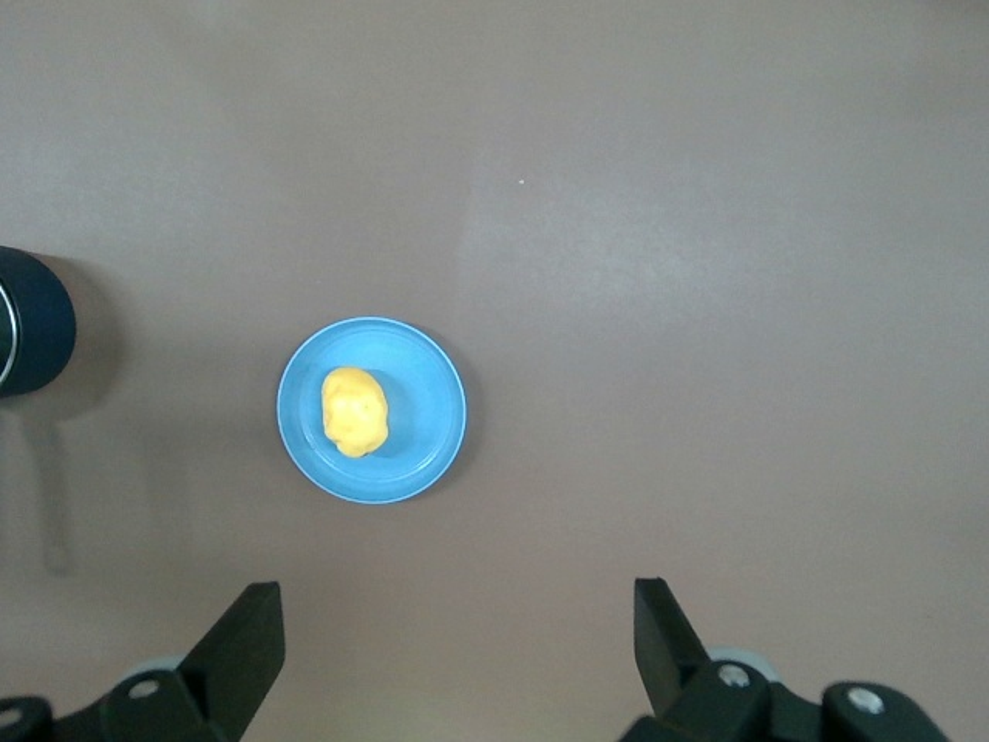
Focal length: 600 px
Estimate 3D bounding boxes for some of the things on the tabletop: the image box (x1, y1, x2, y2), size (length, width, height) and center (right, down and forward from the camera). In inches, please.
- blue plate: [277, 317, 467, 504], [7.6, 7.5, 0.7], [-5.0, 1.6, 24.9] in

